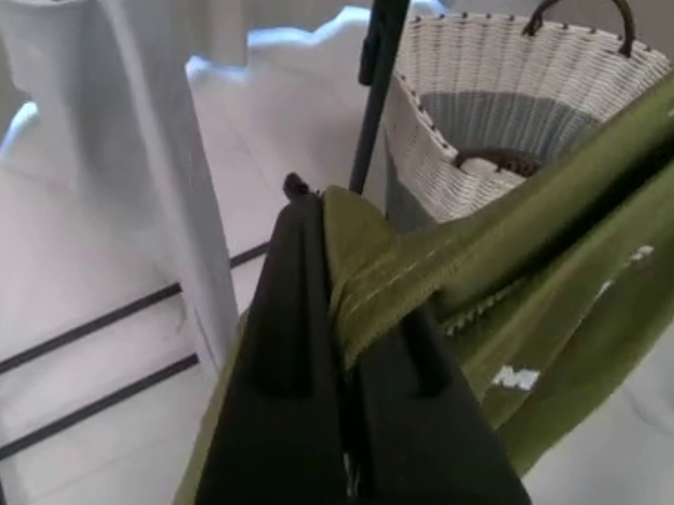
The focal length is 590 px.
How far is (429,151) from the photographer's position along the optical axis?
2.493 feet

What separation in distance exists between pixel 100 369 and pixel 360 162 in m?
0.562

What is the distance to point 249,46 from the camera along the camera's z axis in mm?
1448

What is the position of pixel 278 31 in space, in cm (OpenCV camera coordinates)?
(-14.8, -55.3, 145.4)

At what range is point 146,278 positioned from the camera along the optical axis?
3.567 feet

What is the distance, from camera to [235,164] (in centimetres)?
125.9

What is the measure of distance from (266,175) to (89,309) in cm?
45.2

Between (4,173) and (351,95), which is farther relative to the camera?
(351,95)

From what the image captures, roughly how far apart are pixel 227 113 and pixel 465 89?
0.580 meters

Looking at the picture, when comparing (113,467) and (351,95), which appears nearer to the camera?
(113,467)

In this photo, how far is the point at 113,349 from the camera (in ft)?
3.314

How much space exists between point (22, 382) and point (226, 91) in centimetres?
78.0

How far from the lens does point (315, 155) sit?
129.4cm

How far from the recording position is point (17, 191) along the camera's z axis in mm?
1161

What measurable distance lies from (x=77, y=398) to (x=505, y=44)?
88.8 centimetres

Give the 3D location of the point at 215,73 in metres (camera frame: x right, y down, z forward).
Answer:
(-0.296, -0.433, 1.394)

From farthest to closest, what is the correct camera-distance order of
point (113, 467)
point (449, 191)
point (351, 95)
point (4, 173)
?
point (351, 95)
point (4, 173)
point (113, 467)
point (449, 191)

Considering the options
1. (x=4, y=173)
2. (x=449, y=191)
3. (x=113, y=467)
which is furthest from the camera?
(x=4, y=173)

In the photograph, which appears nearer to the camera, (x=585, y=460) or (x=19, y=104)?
(x=585, y=460)

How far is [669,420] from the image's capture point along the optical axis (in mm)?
1070

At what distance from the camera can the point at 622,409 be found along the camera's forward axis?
1070 millimetres

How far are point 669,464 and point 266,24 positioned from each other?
47.54 inches

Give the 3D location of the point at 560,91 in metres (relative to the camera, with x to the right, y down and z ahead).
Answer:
(0.346, -0.253, 0.960)
